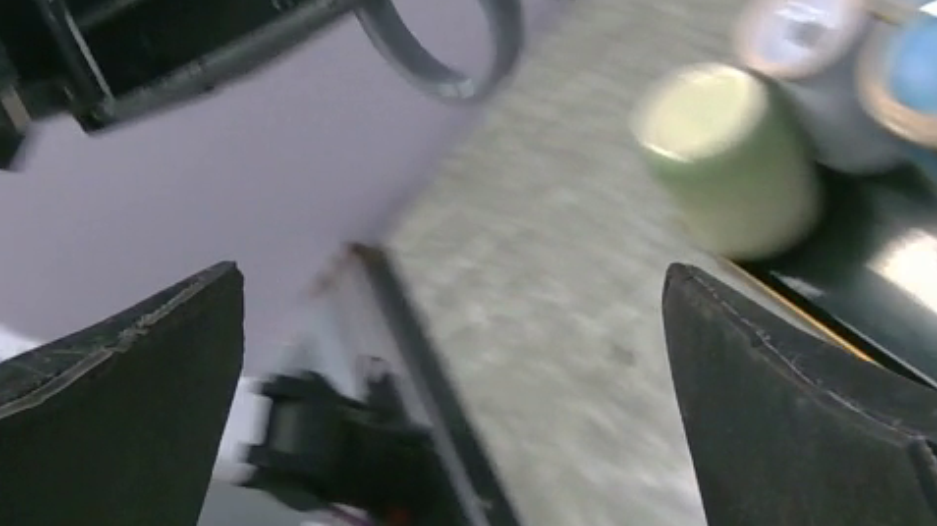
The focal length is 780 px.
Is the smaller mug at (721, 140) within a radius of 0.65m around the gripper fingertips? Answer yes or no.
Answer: Yes
